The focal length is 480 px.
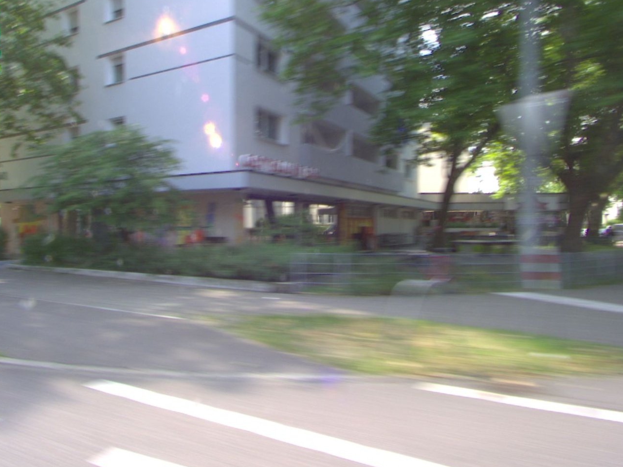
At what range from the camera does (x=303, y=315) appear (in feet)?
24.5

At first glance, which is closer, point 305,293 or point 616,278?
point 305,293

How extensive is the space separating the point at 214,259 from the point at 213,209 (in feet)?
25.8

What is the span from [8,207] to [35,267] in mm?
14058

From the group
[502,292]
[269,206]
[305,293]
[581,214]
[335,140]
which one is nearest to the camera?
[305,293]

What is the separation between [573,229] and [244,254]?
12259 millimetres

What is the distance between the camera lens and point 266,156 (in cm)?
2018

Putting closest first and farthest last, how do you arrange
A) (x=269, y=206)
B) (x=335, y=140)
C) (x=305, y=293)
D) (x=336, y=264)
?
(x=305, y=293), (x=336, y=264), (x=269, y=206), (x=335, y=140)

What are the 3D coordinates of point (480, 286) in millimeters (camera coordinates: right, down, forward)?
(3920, 1183, 11607)

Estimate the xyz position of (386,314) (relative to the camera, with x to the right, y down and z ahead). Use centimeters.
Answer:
(122, 129, 806)

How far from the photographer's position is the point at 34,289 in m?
10.6

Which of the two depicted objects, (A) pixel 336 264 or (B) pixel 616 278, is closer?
(A) pixel 336 264

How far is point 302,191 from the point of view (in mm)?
18980

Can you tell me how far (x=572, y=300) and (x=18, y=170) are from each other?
26168 millimetres

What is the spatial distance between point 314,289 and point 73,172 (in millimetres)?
7234

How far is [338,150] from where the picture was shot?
2708cm

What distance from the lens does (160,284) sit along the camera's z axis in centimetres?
1151

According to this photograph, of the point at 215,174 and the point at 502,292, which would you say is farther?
the point at 215,174

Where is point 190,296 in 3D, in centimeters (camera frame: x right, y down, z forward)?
(-250, 125, 960)

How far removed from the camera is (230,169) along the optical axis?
18156 millimetres

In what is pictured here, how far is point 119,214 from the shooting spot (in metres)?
12.4

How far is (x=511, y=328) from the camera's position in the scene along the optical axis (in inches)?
289

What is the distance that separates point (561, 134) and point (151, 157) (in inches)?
533
